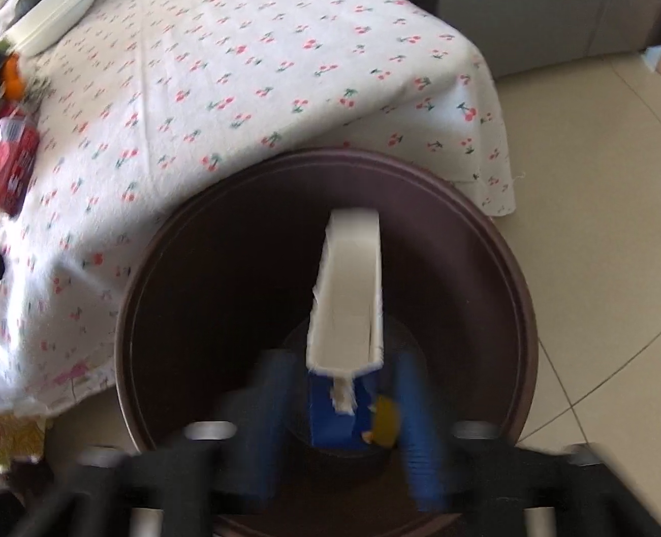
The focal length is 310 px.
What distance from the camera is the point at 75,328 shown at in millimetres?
254

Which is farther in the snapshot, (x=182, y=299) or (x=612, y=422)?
(x=612, y=422)

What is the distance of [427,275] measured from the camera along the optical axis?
29.2cm

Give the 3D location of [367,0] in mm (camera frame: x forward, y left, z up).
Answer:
(282, -34, 263)

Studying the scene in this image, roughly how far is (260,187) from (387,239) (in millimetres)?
115

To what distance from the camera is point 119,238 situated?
21.6cm

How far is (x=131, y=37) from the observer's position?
1.038ft

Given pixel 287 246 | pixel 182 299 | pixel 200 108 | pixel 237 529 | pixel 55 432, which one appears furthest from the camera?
pixel 55 432

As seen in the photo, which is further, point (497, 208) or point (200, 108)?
point (497, 208)

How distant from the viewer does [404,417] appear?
0.292 ft

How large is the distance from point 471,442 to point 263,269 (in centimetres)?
27.0

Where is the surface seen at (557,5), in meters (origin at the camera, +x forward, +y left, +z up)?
(0.421, -0.406, 0.471)

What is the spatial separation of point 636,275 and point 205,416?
0.627 m

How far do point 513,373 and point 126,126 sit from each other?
32.6cm

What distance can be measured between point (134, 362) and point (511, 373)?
24.0 centimetres

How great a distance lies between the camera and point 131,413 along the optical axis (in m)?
0.191

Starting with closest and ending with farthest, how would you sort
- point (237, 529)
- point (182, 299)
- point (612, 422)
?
point (237, 529)
point (182, 299)
point (612, 422)

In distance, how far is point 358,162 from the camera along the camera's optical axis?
0.241 metres

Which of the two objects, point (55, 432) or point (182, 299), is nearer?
point (182, 299)

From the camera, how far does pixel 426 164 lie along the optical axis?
30.3cm

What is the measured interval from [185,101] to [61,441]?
60.5 centimetres

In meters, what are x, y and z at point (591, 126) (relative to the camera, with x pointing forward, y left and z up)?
(0.533, -0.515, 0.278)

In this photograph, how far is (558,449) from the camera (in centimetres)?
36.3
